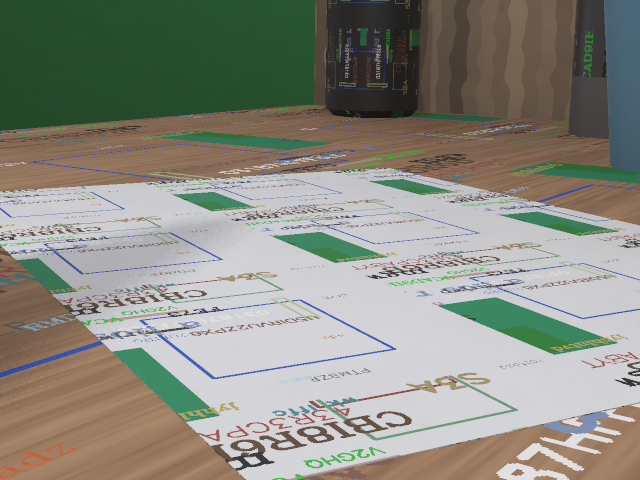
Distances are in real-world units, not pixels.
(1) Please determine how far apart the spot at x=59, y=423 and the spot at x=524, y=183 are.
Solution: 32.1 centimeters
(2) Measure the spot at x=226, y=172 to the spot at x=532, y=187, straight line.
Solution: 14.4 centimeters
(3) Give me the depth of the spot at x=524, y=183.
Solution: 45.4 centimeters
